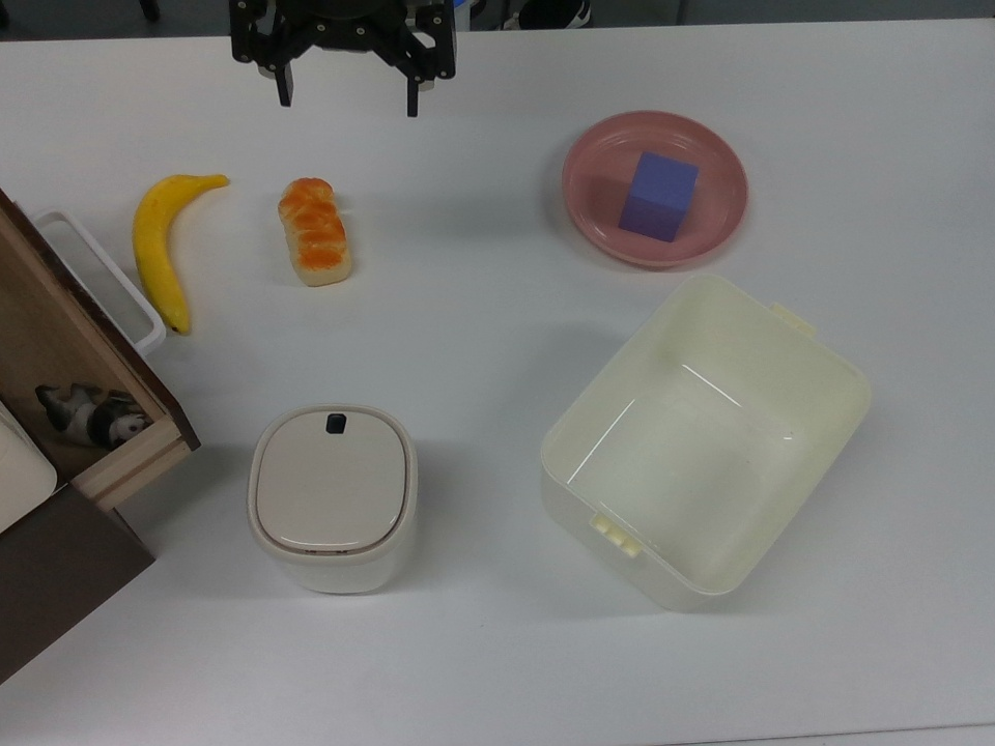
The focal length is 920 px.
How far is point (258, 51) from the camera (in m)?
0.63
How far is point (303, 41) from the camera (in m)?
0.61
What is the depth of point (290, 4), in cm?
58.5
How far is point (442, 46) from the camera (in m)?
0.61
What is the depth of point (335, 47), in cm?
61.7
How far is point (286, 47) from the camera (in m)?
0.61
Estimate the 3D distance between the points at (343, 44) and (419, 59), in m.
0.06
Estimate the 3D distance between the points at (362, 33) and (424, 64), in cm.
5.7
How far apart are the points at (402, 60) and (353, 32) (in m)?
0.04
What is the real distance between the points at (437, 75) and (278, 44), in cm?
11.2
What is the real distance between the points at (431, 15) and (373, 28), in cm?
3.9
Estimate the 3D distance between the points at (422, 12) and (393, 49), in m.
0.03
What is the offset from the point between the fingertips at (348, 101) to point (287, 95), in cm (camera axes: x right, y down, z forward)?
-4.1, 0.1, -1.7
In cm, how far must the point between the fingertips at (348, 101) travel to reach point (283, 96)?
4.8
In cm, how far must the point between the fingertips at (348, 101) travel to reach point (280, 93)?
5.0
